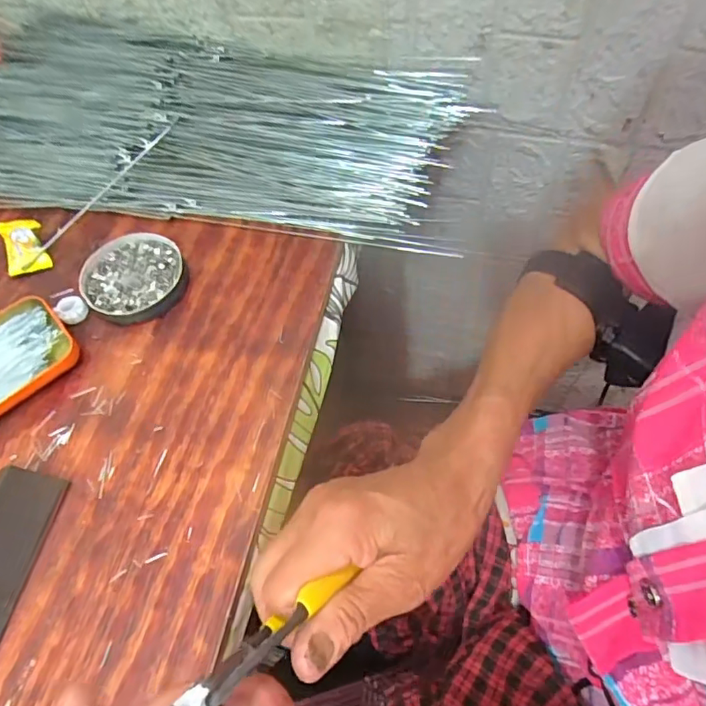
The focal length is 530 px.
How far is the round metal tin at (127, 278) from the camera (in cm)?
43.9
